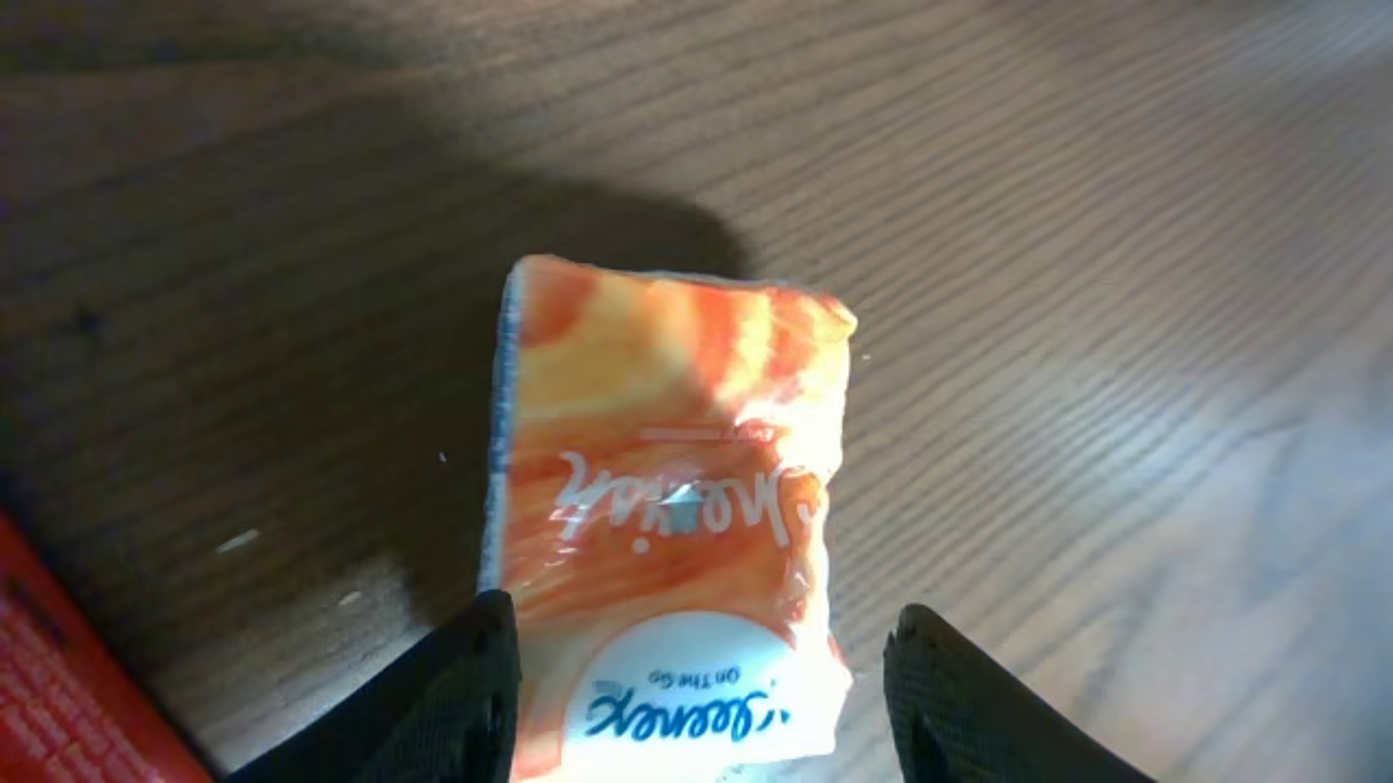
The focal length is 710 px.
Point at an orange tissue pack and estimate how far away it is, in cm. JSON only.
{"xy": [664, 453], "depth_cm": 9.9}
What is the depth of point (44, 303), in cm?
8.9
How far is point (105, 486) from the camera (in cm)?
9.3
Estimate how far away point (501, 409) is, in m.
0.094
